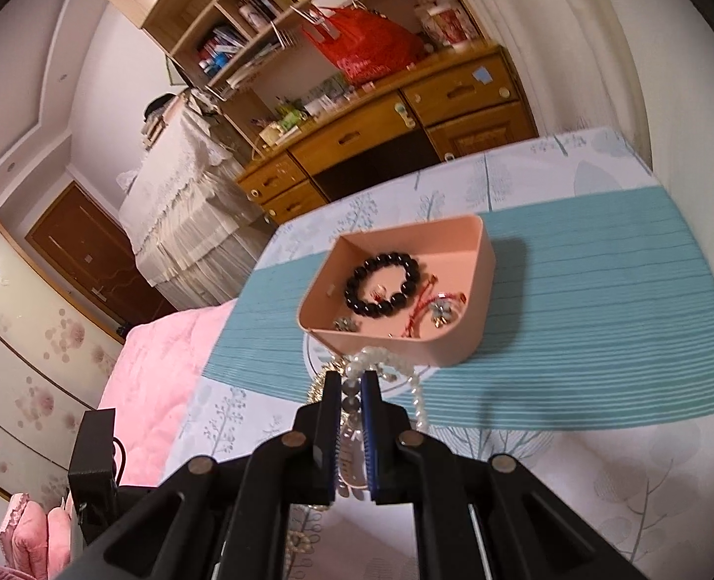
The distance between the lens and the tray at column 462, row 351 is 8.4 in.
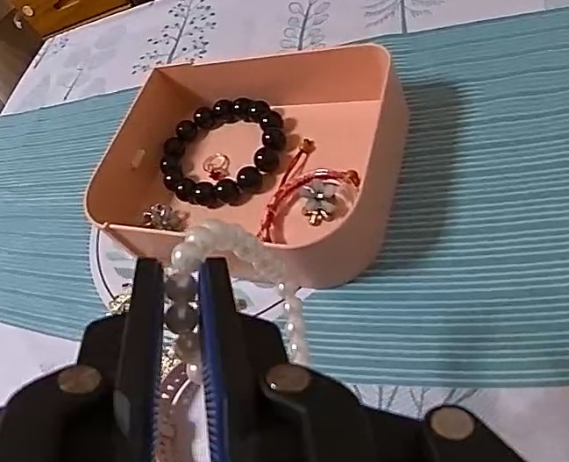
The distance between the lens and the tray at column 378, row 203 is 10.1 in.
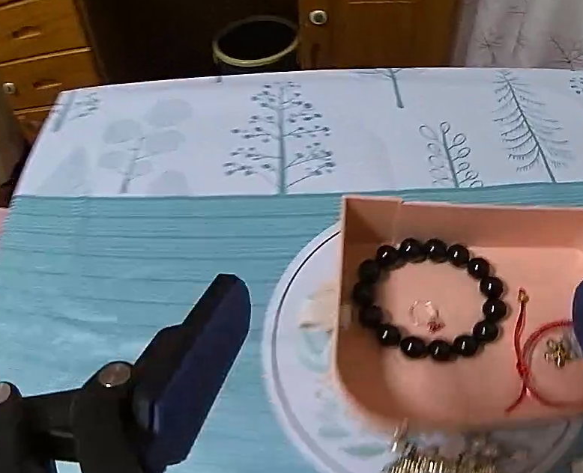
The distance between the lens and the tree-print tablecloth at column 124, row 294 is 11.7 in.
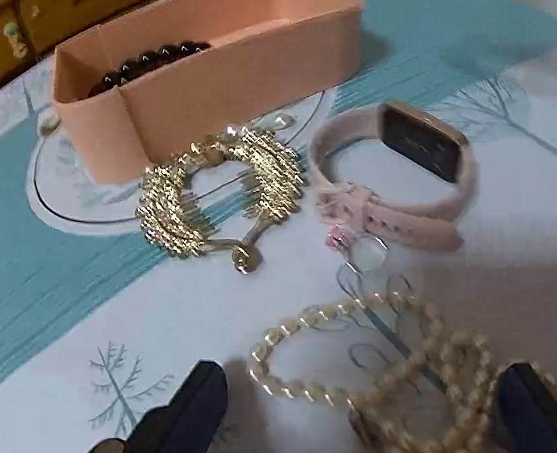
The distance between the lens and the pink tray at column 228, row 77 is 7.3 in.
